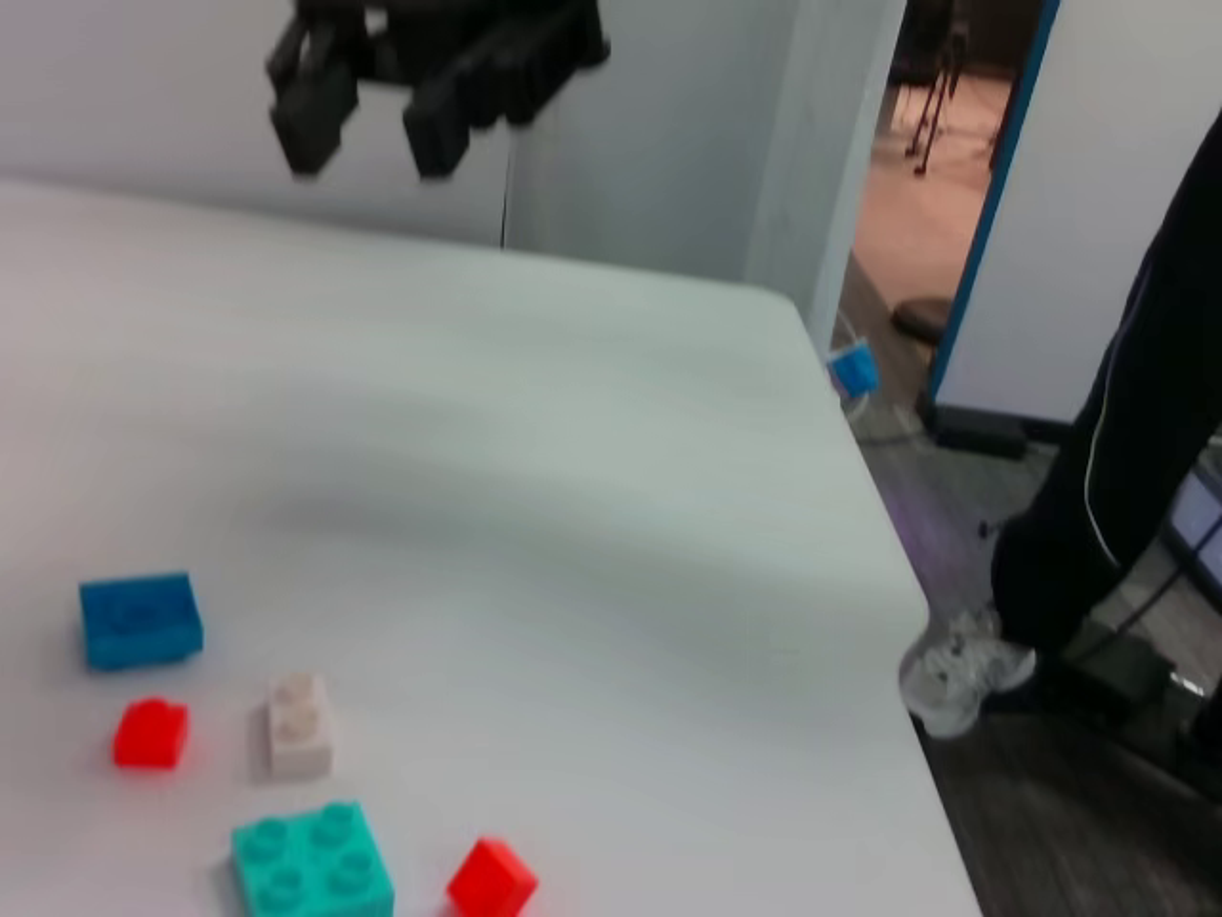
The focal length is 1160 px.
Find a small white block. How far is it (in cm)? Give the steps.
Position in the image: (298, 711)
Endpoints: (298, 675), (302, 778)
Span in the image = √((302 - 298)² + (778 - 675)²) = 103 px
Real span ≈ 3.0 cm
Depth = focal length · real span / span in the image = 1160 · 3.0 / 103 = 33.8 cm
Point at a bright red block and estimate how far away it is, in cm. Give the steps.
Position in the image: (149, 736)
Endpoints: (149, 766), (152, 699)
Span in the image = √((152 - 149)² + (766 - 699)²) = 67 px
Real span ≈ 1.7 cm
Depth = focal length · real span / span in the image = 1160 · 1.7 / 67 = 29.4 cm
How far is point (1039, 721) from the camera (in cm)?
149.5
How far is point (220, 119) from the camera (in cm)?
76.0
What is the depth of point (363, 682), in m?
0.352
